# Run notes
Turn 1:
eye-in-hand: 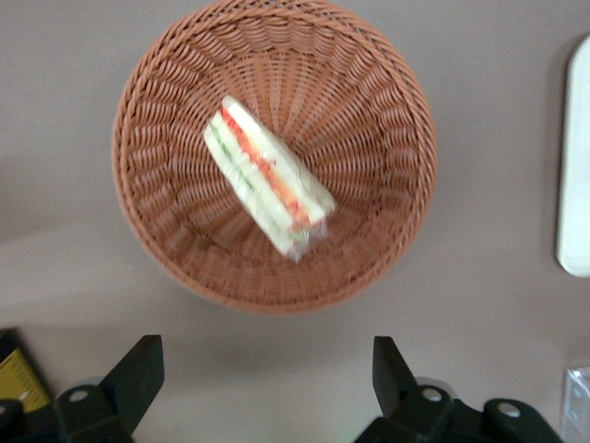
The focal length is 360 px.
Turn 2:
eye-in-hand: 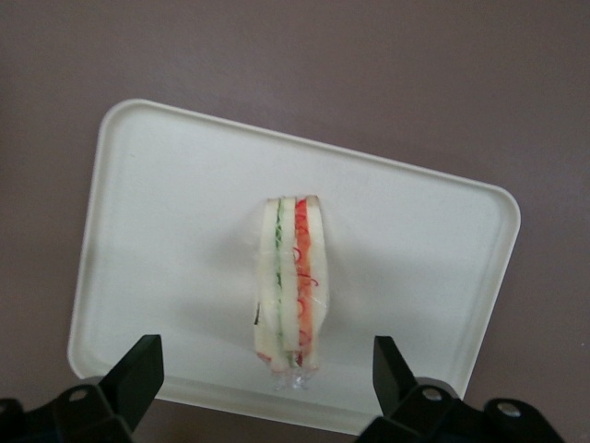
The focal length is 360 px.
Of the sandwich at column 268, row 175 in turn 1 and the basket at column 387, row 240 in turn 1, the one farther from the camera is the basket.
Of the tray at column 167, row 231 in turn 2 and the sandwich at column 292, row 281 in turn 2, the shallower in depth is the sandwich.
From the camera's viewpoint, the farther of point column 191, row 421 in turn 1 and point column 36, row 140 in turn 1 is point column 191, row 421 in turn 1.
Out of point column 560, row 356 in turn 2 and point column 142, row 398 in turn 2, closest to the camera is point column 142, row 398 in turn 2.
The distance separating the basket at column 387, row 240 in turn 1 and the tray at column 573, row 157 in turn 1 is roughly 22.1 cm.
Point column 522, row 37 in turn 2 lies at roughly 30.8 cm from the camera.
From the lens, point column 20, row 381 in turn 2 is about 33.9 cm away.
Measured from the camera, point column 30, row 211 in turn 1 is 39.1 cm away.
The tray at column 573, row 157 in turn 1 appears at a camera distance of 37.6 cm.
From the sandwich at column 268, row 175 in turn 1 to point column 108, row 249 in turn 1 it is 24.1 cm.
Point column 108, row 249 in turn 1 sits 40.9 cm from the camera.
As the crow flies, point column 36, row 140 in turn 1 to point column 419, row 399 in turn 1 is 42.2 cm.
